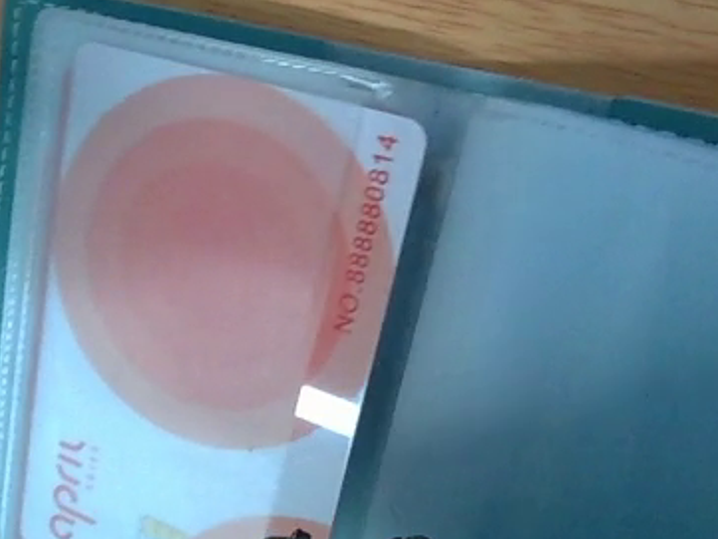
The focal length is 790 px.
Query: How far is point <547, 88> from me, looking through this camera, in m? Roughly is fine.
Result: 0.10
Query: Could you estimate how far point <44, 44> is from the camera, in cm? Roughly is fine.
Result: 12
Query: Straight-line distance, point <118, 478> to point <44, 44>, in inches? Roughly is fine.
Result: 3
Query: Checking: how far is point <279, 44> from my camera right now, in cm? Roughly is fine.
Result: 12
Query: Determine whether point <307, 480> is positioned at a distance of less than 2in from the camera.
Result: No
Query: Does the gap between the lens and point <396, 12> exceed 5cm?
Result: Yes
